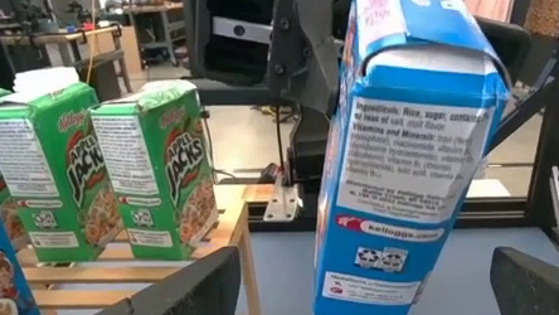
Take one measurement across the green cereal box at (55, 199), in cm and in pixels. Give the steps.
True span ≈ 12.3 cm
Edge pixels: (35, 94), (67, 260)
Span in pixels = sqrt((67 - 35)^2 + (260 - 94)^2) = 169 px
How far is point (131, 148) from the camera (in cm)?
26.4
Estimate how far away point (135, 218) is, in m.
0.29
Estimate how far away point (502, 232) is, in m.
0.64
